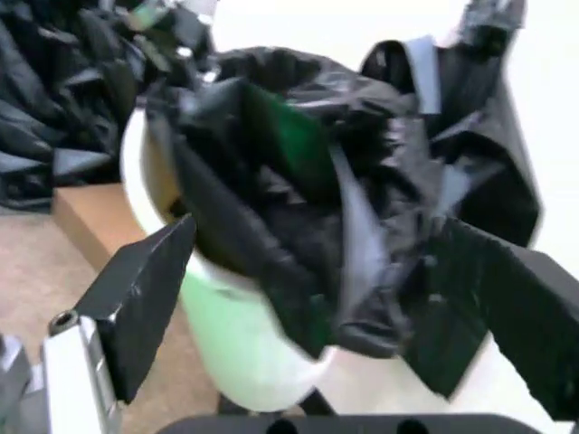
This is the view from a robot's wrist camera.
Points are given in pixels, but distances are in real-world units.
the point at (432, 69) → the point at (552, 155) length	19.4 cm
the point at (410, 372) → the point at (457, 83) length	35.6 cm
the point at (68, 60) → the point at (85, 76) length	3.9 cm
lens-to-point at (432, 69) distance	37.9 cm
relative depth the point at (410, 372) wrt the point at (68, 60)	-15.7 cm
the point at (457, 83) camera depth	40.8 cm
